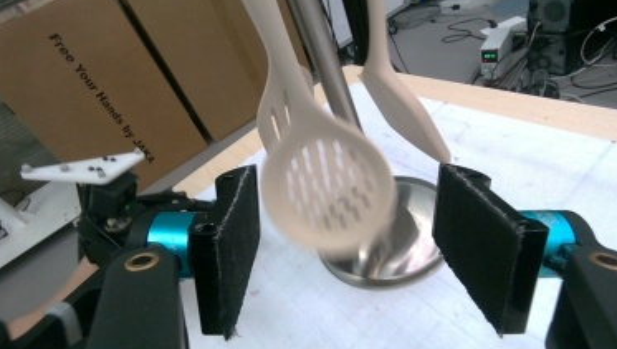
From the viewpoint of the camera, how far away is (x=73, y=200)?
1.966 metres

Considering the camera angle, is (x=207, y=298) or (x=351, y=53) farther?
(x=351, y=53)

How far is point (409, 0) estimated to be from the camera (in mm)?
2519

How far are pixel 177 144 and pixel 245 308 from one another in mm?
1748

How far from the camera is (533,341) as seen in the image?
9.91 inches

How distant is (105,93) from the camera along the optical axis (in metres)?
1.683

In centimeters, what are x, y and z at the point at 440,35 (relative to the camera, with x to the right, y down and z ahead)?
(79.4, -83.4, 214.6)

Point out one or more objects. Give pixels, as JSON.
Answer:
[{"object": "slotted spoon", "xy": [330, 186]}]

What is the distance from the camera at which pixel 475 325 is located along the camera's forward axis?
0.273m

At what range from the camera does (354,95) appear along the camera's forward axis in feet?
2.013

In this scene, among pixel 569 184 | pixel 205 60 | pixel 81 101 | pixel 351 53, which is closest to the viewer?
pixel 569 184

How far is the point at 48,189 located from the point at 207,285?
8.701 ft

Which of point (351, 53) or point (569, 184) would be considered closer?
point (569, 184)

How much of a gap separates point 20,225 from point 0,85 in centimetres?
84.6

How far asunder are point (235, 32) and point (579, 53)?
5.126ft

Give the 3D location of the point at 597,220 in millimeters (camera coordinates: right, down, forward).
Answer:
(246, 39, 300)

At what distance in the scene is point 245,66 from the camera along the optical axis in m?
1.985

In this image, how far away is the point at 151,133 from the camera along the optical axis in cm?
186.1
